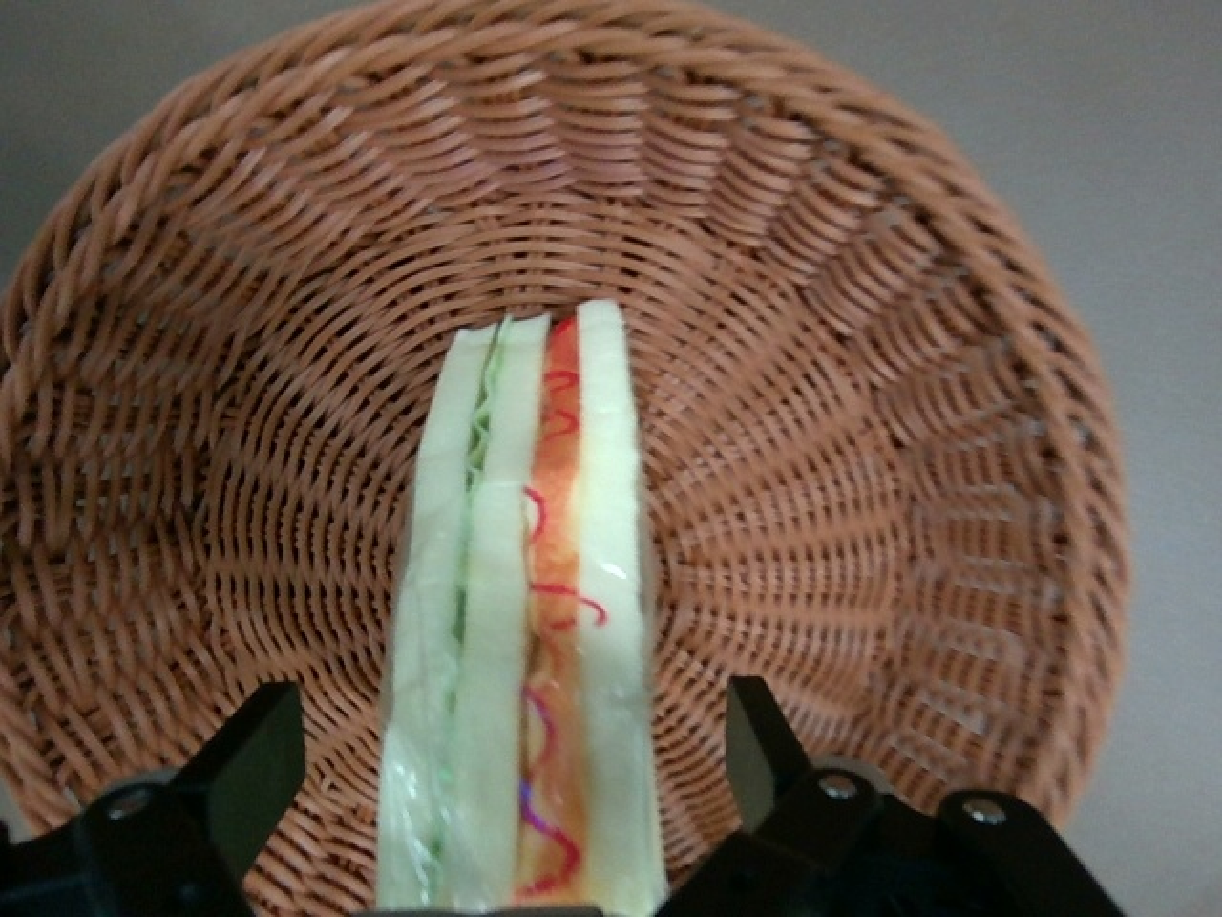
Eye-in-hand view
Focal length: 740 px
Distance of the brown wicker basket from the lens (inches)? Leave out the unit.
8.6
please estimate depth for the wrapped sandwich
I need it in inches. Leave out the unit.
5.5
